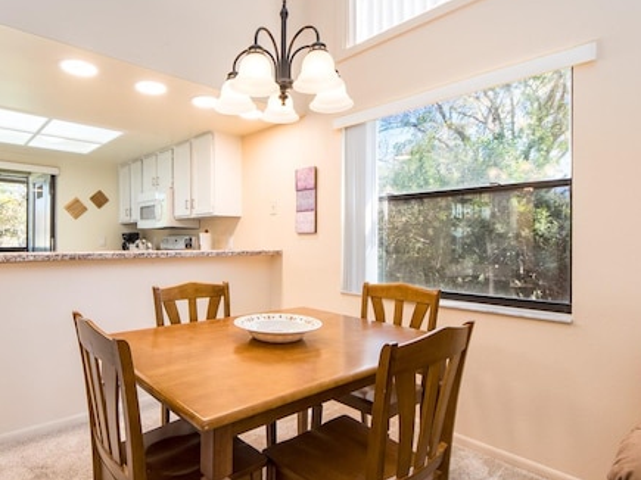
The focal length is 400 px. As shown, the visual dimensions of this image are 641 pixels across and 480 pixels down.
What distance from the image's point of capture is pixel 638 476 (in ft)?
3.90

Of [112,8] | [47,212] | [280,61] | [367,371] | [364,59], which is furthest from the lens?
[47,212]

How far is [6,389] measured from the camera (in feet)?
7.17

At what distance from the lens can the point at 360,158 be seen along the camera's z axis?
9.39 ft

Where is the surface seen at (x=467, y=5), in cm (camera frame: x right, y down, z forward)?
(81, -131, 228)

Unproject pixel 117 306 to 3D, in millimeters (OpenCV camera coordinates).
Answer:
(-1374, 449, 2617)

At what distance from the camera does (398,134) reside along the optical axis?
275cm

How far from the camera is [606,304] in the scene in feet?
6.37

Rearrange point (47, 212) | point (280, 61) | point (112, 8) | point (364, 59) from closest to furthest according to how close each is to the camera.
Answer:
1. point (280, 61)
2. point (112, 8)
3. point (364, 59)
4. point (47, 212)

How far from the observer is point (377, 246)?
9.46 feet

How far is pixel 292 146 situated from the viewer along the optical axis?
10.9 feet

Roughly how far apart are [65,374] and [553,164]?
301cm

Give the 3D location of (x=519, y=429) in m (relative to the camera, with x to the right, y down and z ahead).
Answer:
(1.01, 0.97, 2.24)

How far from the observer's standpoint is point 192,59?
7.85ft

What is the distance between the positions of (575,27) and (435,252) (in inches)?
52.2

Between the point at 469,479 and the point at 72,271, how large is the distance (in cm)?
249

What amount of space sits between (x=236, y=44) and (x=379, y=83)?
0.99m

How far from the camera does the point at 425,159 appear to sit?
263 cm

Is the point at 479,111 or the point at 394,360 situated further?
the point at 479,111

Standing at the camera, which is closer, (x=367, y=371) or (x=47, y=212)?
(x=367, y=371)

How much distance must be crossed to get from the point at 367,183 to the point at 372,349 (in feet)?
4.89

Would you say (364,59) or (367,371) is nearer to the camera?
(367,371)

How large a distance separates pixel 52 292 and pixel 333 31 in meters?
2.67
